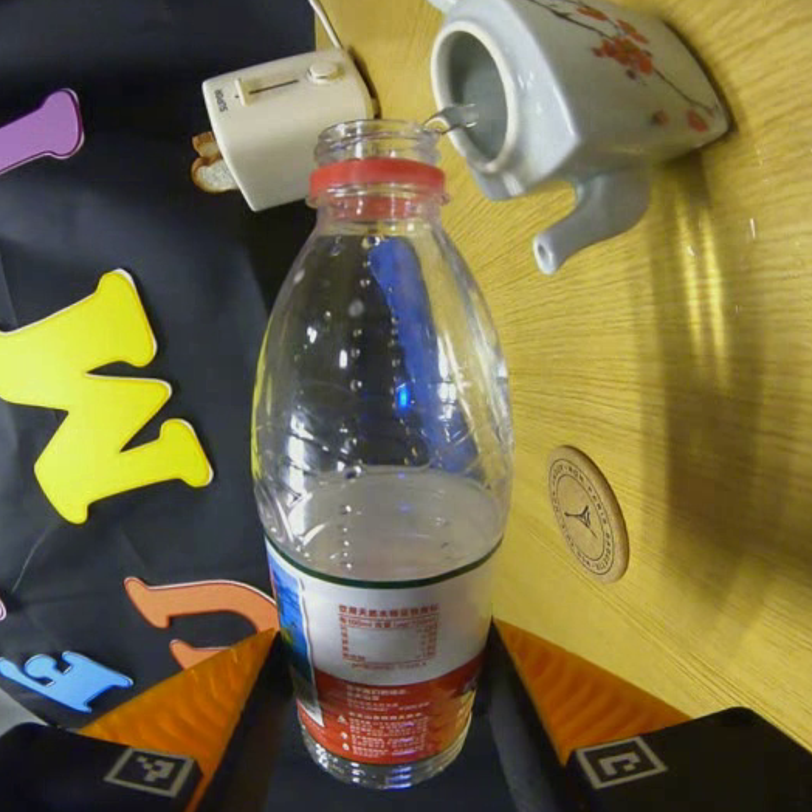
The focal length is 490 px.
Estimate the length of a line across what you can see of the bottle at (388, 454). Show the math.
Physical size ~ 5.6 cm
Endpoints: (253, 454), (510, 454)
Size in the image = 510 - 253 = 257 px
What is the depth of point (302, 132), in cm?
34.3
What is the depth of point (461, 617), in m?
0.108
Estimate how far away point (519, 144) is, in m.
0.094
